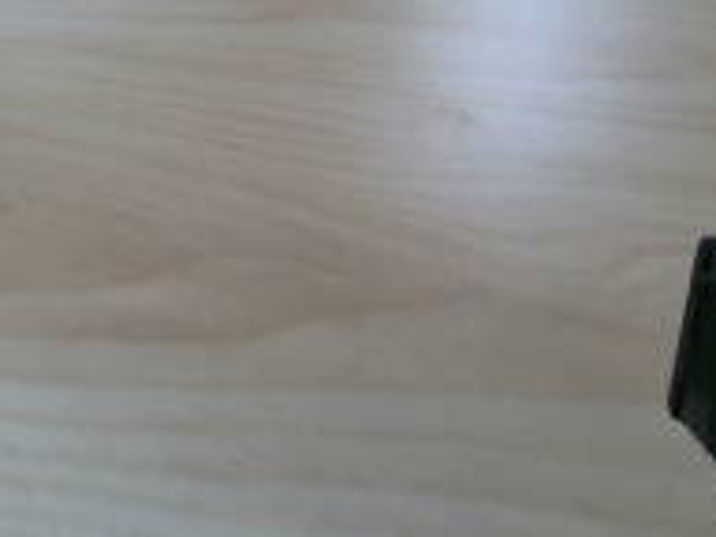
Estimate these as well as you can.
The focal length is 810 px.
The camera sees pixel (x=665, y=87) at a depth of 0.234 m.
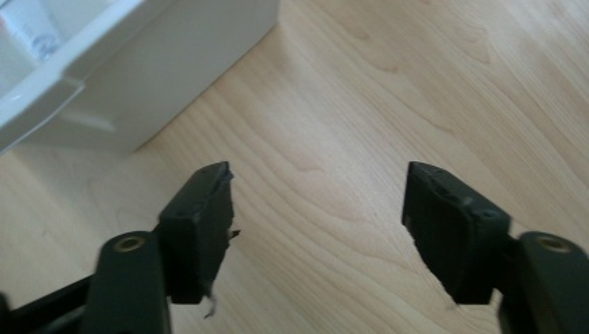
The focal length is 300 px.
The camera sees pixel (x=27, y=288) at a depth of 0.207 m.
